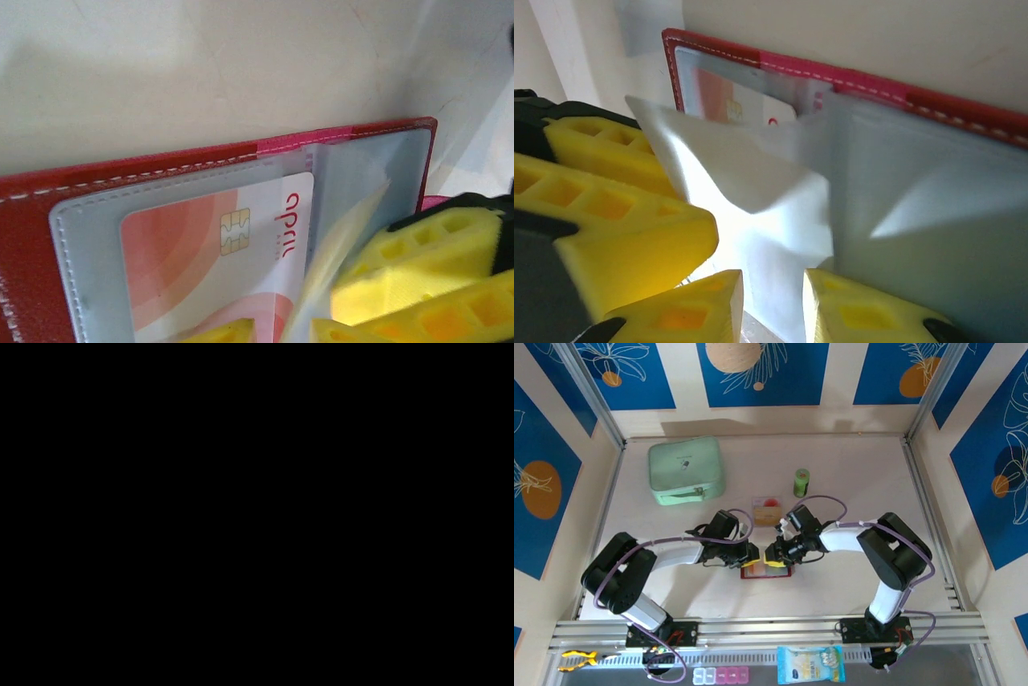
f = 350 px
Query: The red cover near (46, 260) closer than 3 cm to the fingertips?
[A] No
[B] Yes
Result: A
